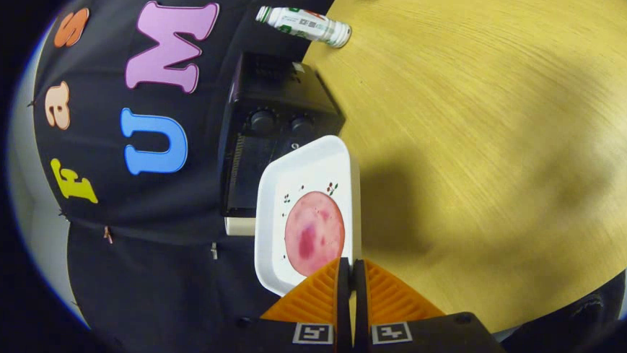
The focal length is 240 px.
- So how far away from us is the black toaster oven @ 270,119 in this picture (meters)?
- 0.329 m.
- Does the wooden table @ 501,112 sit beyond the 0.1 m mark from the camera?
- Yes.
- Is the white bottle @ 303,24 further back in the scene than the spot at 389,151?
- Yes.
